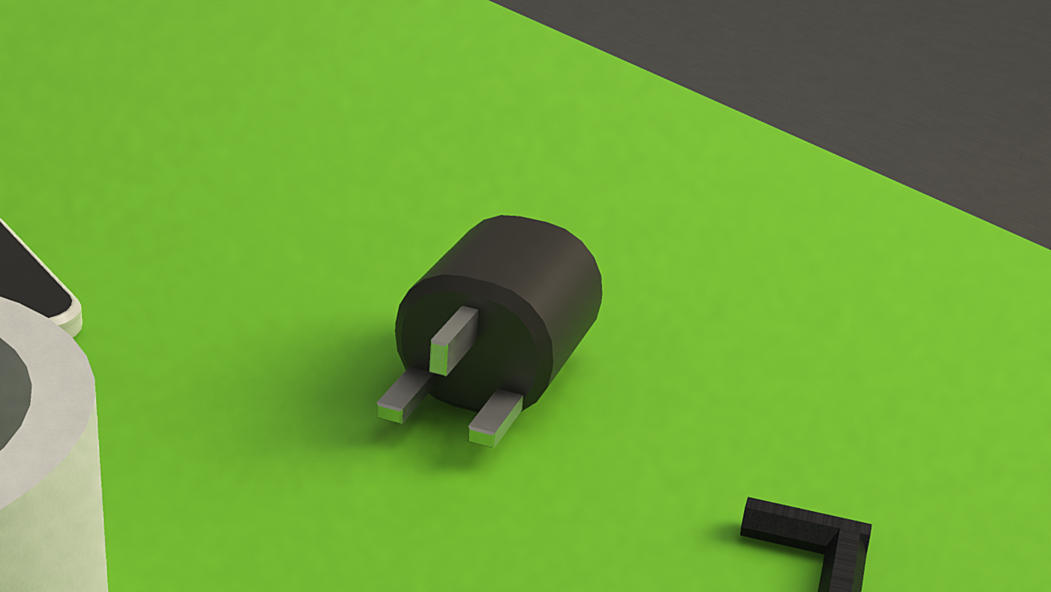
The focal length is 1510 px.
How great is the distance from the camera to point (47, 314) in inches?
14.31

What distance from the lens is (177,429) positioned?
33.8 centimetres

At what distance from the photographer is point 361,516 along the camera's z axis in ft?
1.028

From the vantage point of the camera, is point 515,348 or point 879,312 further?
point 879,312

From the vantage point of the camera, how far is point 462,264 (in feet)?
1.136

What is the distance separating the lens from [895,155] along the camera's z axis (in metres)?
2.892

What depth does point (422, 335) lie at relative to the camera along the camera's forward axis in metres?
0.347

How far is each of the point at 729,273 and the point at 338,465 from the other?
14.9 cm

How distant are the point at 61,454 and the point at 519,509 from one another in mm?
109

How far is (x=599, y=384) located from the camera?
370 millimetres

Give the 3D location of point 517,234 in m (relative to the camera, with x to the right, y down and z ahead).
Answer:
(-0.002, -0.015, 0.362)

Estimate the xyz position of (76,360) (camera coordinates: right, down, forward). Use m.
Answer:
(-0.080, 0.011, 0.267)

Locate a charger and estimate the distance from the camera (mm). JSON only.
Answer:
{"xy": [494, 322], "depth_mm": 339}

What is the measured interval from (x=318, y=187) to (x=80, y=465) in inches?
8.90

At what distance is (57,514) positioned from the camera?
24.1cm

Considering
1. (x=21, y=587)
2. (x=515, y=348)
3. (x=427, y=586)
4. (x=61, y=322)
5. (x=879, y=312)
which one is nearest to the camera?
(x=21, y=587)

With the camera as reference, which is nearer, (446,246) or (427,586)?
(427,586)

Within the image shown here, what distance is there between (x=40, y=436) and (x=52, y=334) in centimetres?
3.4
